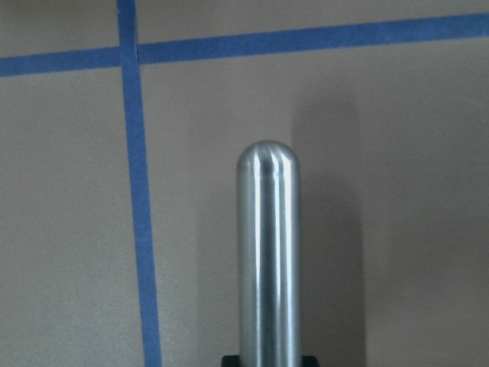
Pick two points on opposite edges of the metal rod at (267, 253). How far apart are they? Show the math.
Actual size ≈ 2.3 cm
Endpoints: (239, 254), (299, 253)
Apparent size = √((299 - 239)² + (254 - 253)²) = 60 px
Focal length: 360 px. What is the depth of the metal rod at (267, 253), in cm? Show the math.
Distance = focal length × actual size / apparent size = 360 × 2.3 / 60 = 13.8 cm
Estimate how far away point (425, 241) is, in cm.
16.2
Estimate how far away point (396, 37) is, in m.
0.15
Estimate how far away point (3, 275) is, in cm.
20.2
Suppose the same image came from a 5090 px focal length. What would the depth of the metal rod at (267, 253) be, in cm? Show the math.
Distance = focal length × actual size / apparent size = 5090 × 2.3 / 60 = 195.1 cm
